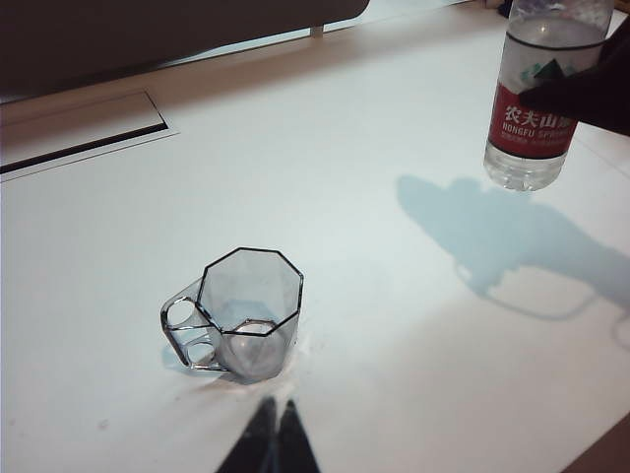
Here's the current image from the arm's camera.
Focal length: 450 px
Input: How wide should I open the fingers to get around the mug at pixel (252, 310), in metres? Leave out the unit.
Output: 0.098
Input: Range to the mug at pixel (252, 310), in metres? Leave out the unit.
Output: 0.422
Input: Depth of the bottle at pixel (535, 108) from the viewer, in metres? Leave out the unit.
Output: 0.324
